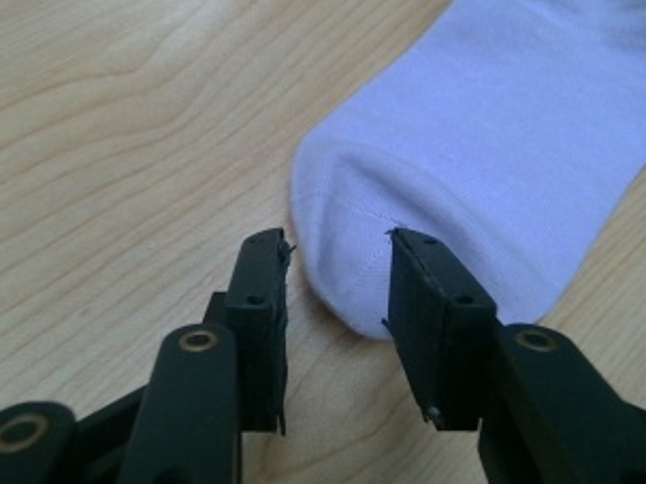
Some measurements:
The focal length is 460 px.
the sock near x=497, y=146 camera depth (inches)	5.7
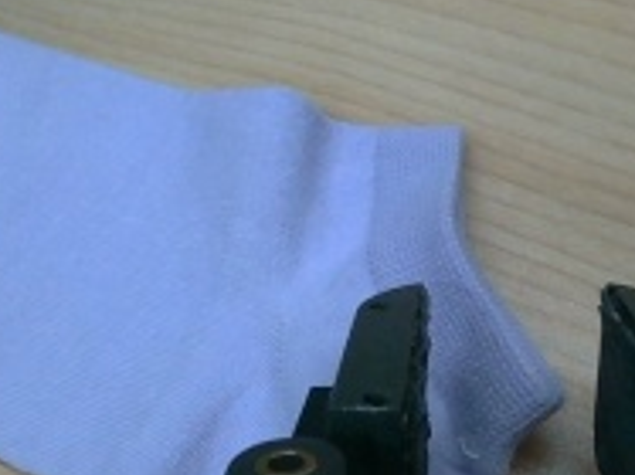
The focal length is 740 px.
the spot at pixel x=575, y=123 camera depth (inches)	5.7
